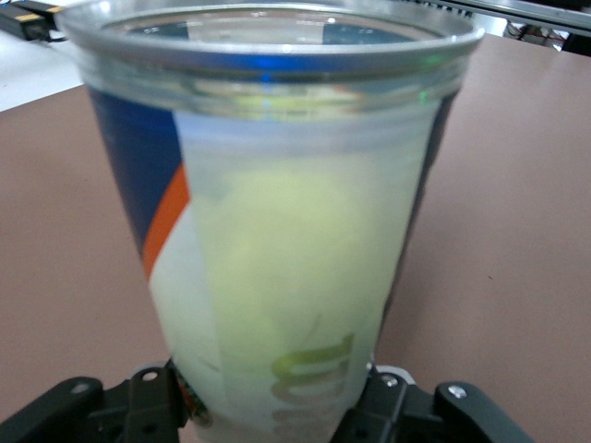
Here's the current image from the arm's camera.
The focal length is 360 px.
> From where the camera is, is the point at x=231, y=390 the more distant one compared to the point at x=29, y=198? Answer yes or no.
No.
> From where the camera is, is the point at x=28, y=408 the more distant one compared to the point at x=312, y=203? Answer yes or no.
Yes.
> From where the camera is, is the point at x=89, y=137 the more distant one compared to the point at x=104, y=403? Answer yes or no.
Yes.
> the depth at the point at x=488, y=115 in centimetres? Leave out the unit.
54.9
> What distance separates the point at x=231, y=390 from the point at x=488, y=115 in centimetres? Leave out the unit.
58.6
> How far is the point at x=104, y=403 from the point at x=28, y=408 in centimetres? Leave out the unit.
1.9
